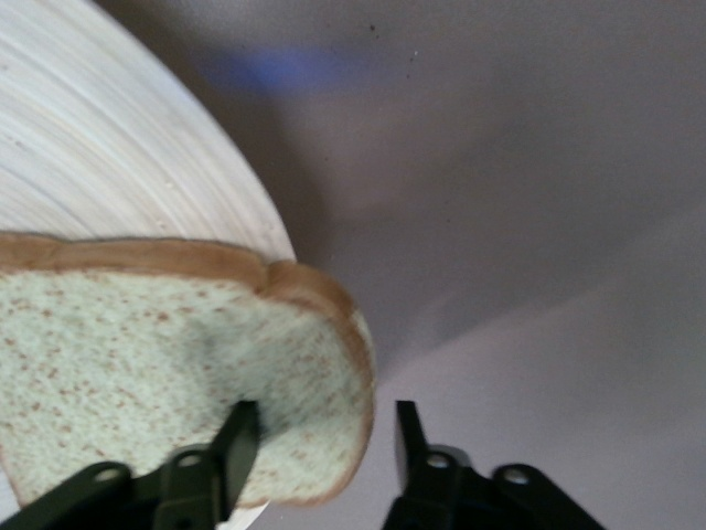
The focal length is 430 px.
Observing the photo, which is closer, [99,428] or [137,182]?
[137,182]

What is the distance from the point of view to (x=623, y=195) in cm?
17.6

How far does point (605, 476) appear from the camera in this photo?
0.866 feet

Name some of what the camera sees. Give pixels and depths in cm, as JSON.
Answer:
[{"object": "bread", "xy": [166, 377], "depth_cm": 14.1}]

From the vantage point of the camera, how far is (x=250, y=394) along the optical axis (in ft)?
0.47

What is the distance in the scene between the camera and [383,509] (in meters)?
0.24

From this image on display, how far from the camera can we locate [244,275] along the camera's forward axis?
123 millimetres

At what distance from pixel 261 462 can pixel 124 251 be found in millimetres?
91

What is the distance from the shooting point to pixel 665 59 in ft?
0.50

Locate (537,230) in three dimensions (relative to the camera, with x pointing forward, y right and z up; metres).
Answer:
(0.178, 0.076, 0.015)

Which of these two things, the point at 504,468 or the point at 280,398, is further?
the point at 280,398

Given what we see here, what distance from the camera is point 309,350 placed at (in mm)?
133

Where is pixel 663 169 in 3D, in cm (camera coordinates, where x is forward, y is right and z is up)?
(17.3, 12.6, 4.0)

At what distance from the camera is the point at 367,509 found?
0.805 ft

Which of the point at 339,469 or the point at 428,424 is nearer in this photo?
the point at 339,469

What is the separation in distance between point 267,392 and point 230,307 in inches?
1.41

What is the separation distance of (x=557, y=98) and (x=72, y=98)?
0.15 metres

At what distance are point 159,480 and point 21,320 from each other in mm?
70
